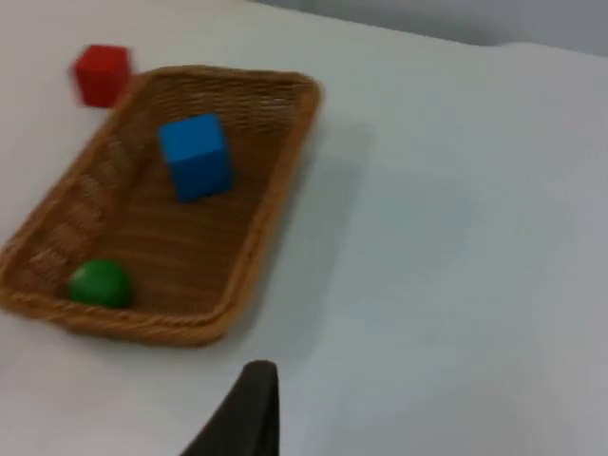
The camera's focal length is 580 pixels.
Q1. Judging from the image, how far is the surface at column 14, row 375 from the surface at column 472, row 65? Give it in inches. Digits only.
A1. 22.4

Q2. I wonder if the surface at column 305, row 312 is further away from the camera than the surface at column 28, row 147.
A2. no

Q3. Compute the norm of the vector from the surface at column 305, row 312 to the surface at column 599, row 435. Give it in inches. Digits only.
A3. 8.7

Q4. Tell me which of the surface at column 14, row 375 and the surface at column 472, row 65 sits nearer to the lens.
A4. surface at column 14, row 375

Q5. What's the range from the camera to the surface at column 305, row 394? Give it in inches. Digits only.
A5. 16.2

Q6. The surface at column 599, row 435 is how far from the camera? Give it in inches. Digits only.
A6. 15.3

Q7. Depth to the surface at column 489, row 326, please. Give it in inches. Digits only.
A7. 17.6

